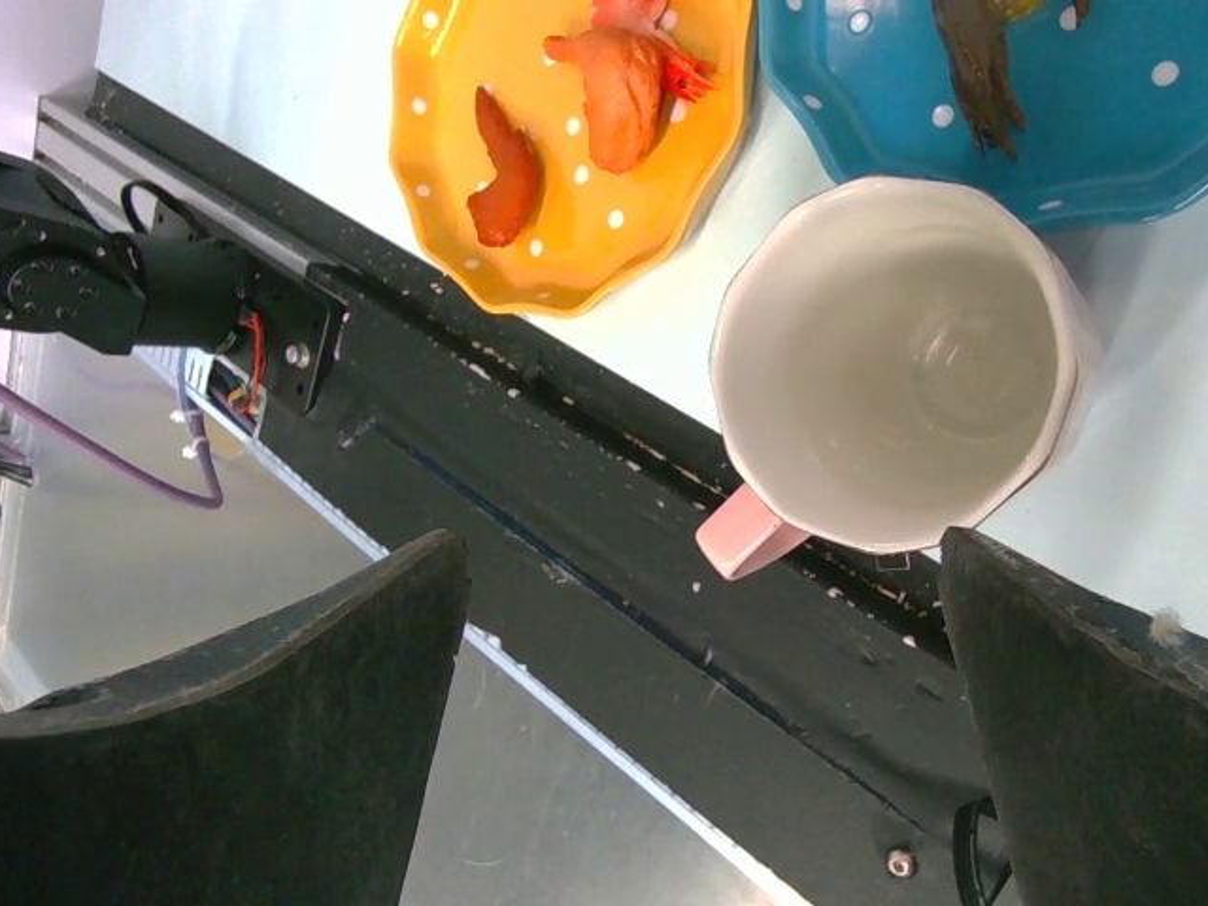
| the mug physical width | 83 mm. |
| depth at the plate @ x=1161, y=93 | 233 mm. |
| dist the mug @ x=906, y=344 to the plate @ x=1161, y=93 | 101 mm. |
